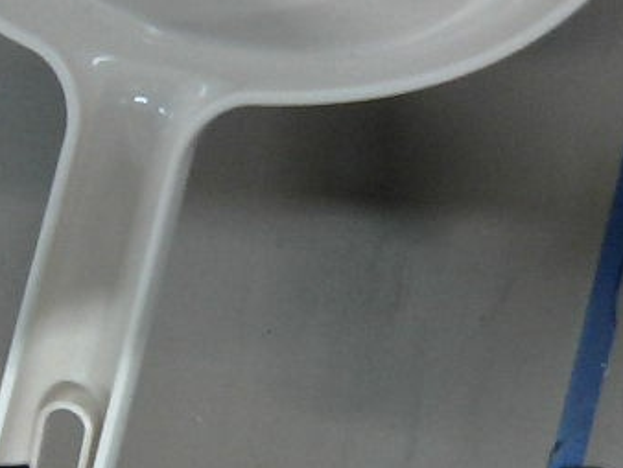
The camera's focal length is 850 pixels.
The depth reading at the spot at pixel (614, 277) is 0.267 m.
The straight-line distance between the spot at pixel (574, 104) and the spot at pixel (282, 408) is 0.127 m.
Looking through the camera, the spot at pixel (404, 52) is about 0.262 m away.
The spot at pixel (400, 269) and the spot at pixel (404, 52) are 0.065 m apart.
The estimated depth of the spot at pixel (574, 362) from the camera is 0.269 m.
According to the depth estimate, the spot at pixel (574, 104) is 0.262 m from the camera.
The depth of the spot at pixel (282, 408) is 0.273 m.
